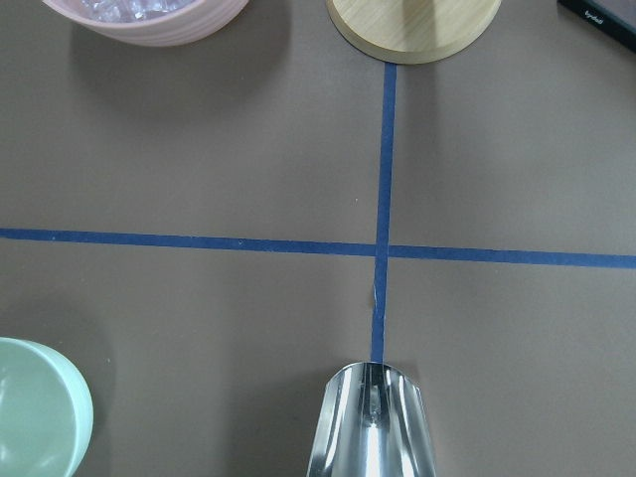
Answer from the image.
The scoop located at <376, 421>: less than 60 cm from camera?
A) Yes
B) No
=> A
